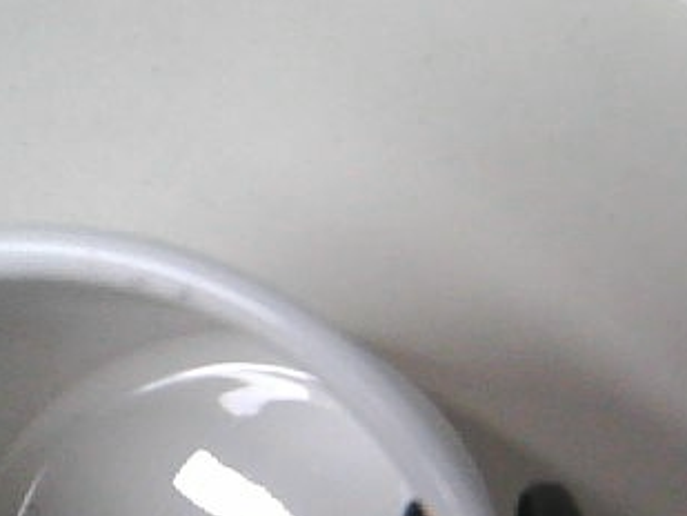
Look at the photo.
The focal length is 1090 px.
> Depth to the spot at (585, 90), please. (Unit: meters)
Approximately 0.194m.
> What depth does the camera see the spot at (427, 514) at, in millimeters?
Roughly 111mm from the viewpoint.
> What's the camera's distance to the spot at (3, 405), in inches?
Roughly 6.0in from the viewpoint.
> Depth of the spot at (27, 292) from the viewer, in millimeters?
About 124mm from the camera.
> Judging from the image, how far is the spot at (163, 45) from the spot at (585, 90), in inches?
Just about 3.0in.
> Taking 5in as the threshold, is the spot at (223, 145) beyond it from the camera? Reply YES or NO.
YES.
